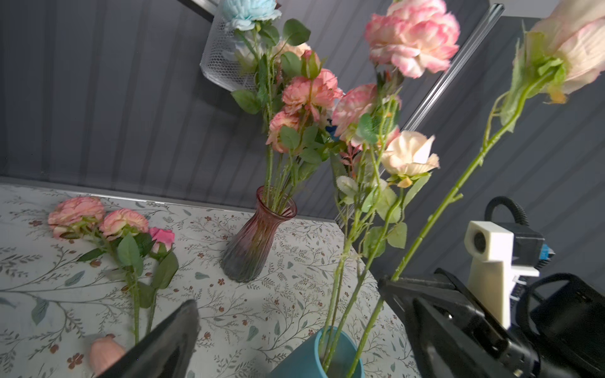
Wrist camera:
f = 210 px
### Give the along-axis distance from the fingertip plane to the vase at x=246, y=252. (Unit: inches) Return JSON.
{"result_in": 11.8}

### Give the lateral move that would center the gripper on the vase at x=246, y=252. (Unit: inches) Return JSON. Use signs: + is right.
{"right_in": -4.9}

